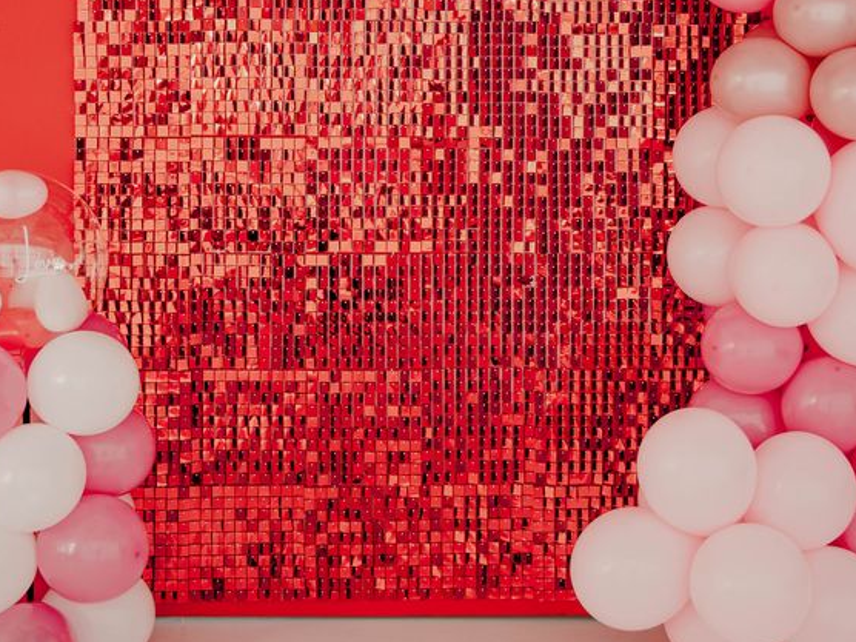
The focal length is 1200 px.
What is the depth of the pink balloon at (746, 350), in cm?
269.7
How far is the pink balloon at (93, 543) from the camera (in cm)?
256.4
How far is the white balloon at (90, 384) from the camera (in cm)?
258.6
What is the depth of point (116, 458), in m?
2.648
